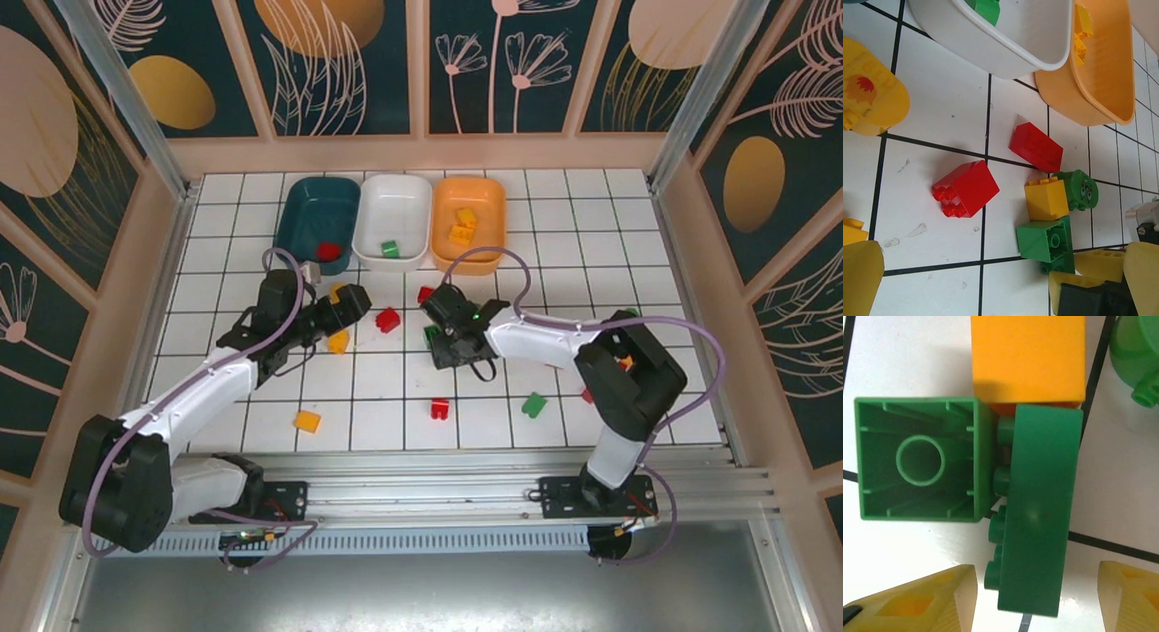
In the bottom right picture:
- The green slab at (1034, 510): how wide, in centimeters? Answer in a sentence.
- The green slab at (1034, 510) has a width of 1.9 cm.
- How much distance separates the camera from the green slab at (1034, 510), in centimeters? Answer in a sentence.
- The estimated depth of the green slab at (1034, 510) from the camera is 7.7 cm.
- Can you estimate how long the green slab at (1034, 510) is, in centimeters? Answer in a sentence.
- At full length, the green slab at (1034, 510) measures close to 6.2 cm.
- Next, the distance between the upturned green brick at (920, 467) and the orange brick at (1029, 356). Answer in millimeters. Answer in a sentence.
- As the crow flies, the upturned green brick at (920, 467) to the orange brick at (1029, 356) is 43 mm.
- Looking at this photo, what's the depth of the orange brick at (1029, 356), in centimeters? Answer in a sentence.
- From the viewpoint of this photo, the orange brick at (1029, 356) is 7.2 cm away.
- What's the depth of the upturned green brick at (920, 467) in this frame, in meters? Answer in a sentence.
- Looking through the camera, the upturned green brick at (920, 467) is about 0.074 m away.
